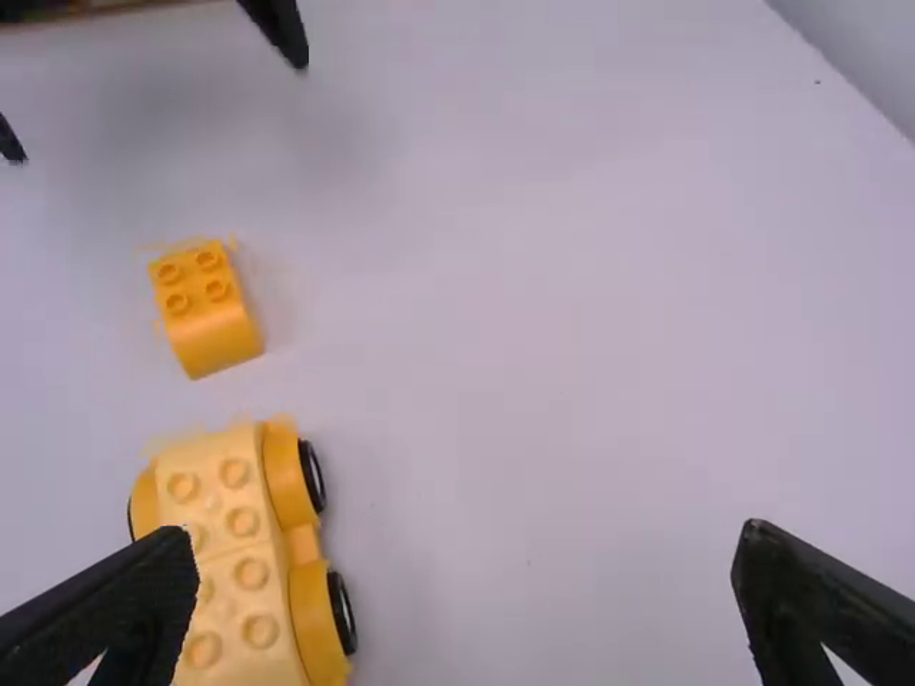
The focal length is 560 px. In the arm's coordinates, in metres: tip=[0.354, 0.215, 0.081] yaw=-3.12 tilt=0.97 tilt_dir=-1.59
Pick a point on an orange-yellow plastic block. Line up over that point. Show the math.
Orange-yellow plastic block: at (210, 327)
Spot straight below the gripper: (445, 615)
Error right in the picture ≈ -0.097 m
Error up in the picture ≈ 0.104 m
Picture right, in the arm's axes = (cos(yaw), sin(yaw)) = (cos(-3.12), sin(-3.12)) = (-1.000, -0.022)
Picture up, in the arm's axes = (-sin(yaw), cos(yaw)) = (0.022, -1.000)
Move = error right × picture right + error up × picture up = -0.097 × (-1.000, -0.022) + 0.104 × (0.022, -1.000) = (0.099, -0.102) m
New position = tip + move = (0.354, 0.215) + (0.099, -0.102) = (0.453, 0.113) m
Distance to move = √(0.099² + (-0.102)²) = 0.142 m
Lined up to begin with (within 0.02 m)? 0.142 ≥ 0.02, so no
